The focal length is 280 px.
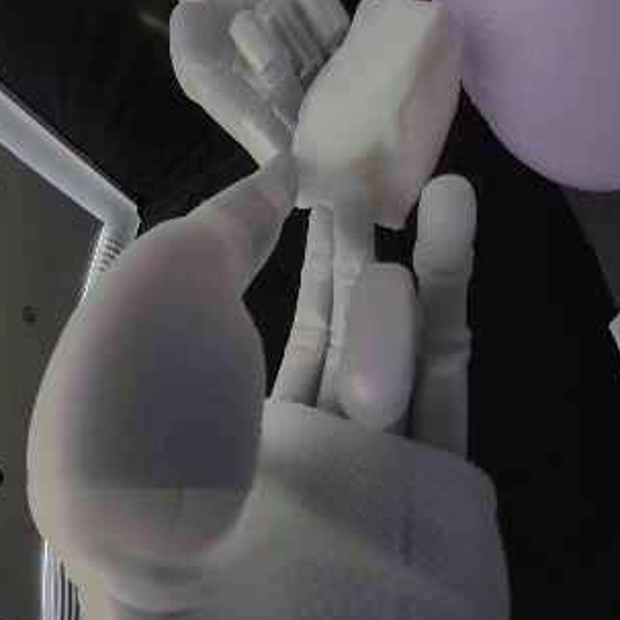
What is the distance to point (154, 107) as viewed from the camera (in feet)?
2.906

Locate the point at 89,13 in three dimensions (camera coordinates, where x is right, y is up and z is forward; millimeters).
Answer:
(-716, 812, 508)

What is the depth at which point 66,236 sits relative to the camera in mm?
967

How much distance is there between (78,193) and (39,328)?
0.589m

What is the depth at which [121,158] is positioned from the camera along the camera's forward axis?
1082 mm

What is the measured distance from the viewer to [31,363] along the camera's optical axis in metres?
0.780

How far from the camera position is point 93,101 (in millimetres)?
797

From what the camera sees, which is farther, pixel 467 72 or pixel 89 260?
pixel 89 260

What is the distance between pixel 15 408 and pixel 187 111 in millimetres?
1255

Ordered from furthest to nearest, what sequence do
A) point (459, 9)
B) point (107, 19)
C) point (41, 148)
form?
point (41, 148)
point (107, 19)
point (459, 9)

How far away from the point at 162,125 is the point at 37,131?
0.692 metres

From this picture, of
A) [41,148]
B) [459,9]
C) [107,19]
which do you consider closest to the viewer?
[459,9]

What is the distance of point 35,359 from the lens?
2.622 feet

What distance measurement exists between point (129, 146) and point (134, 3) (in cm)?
60.3

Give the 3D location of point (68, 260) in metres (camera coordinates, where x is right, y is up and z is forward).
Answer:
(-1.140, 0.165, 0.980)

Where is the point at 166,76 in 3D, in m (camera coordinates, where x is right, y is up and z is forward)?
(-0.513, 0.702, 0.789)

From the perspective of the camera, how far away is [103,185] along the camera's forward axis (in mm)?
1144

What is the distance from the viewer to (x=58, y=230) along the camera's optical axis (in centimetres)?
92.6

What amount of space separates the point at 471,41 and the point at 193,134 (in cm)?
121.1

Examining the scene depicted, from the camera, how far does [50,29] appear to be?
1.614 feet

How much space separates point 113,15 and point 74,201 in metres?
0.800

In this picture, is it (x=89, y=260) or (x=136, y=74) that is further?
(x=89, y=260)
